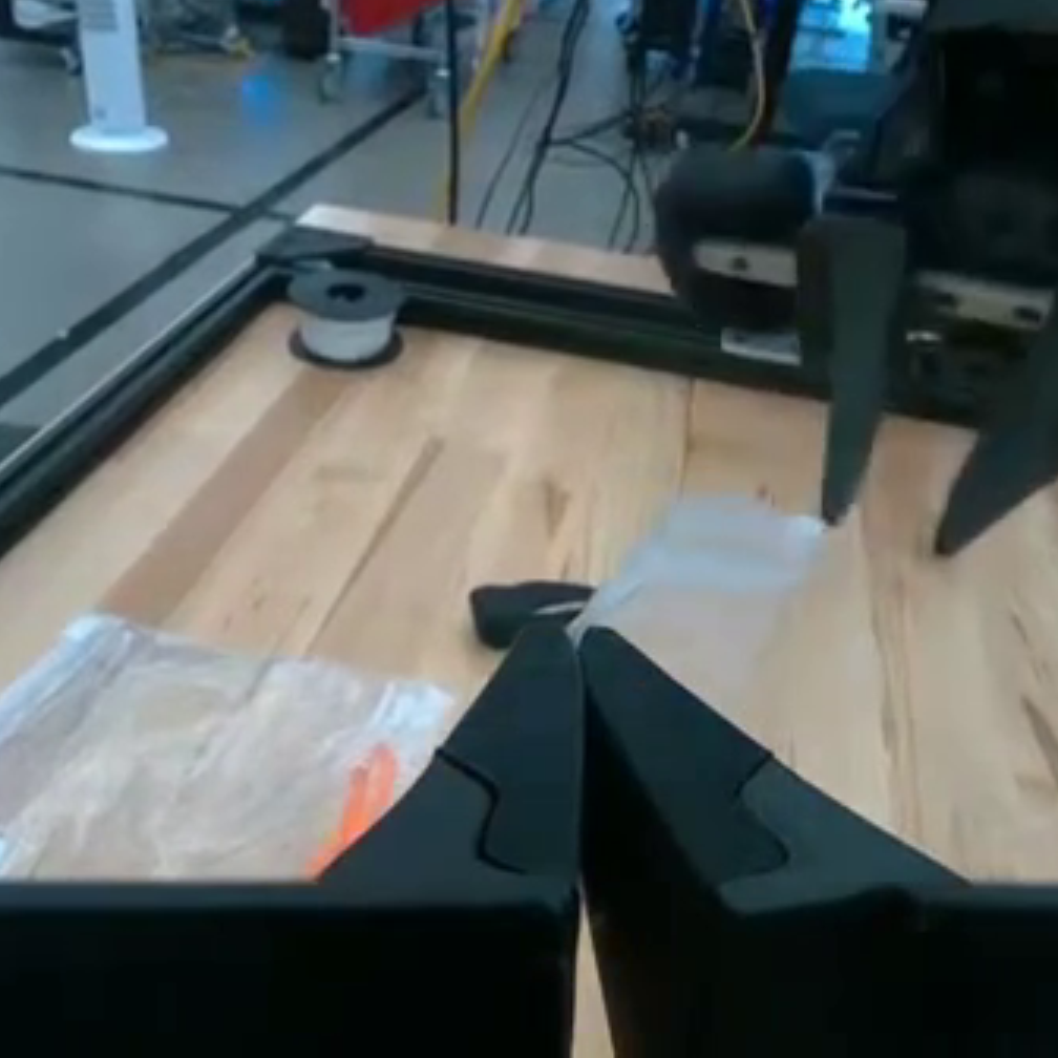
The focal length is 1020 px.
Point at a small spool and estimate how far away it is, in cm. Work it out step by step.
Position in the image: (347, 335)
Edges: (300, 321), (395, 321)
Apparent span = 395 − 300 = 95 px
True span ≈ 5.4 cm
Depth = focal length × true span / apparent span = 1020 × 5.4 / 95 = 58.0 cm
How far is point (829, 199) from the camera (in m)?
0.273
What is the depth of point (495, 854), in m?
0.060
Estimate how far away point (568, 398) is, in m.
0.582
